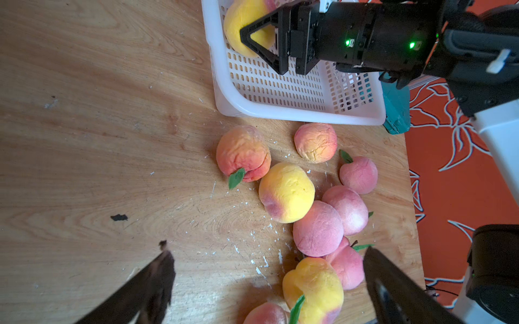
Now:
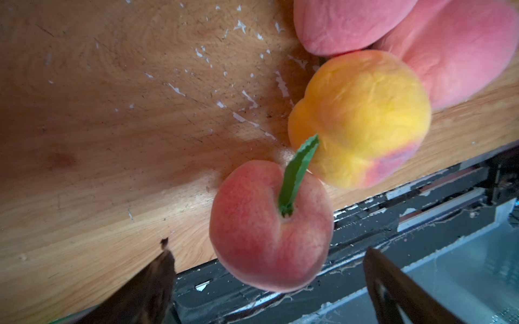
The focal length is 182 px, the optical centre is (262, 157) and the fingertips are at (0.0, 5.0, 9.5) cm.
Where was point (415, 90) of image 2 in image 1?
[338, 283]
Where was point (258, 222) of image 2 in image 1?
out of view
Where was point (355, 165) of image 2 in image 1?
[319, 314]
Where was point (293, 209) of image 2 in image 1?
out of view
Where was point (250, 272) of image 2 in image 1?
out of view
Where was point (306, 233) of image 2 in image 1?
out of view
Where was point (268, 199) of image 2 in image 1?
out of view
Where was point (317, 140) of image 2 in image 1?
[304, 297]
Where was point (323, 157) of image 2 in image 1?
[306, 307]
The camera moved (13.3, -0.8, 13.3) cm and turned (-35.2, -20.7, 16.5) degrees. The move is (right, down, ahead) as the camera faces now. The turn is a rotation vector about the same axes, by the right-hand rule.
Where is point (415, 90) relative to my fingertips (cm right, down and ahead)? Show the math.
In image 1: (338, 283)
Lens distortion: small, but non-square pixels can throw off triangulation
Estimated depth ≈ 8.9 cm
Right of the camera ≈ 7.5 cm
Down from the camera ≈ -3.0 cm
From the fingertips = (right, down, depth) - fingertips = (7.5, -3.0, 8.9) - (0.0, 5.0, 9.5) = (7.5, -8.0, -0.6) cm
Between the fingers? no
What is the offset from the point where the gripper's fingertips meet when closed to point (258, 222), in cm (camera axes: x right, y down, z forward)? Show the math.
In image 1: out of view, so can't triangulate
Estimated depth ≈ 9.8 cm
Right of the camera ≈ -0.2 cm
Down from the camera ≈ 3.3 cm
From the fingertips = (right, down, depth) - fingertips = (-0.2, 3.3, 9.8) - (0.0, 5.0, 9.5) = (-0.2, -1.7, 0.3) cm
Between the fingers? maybe
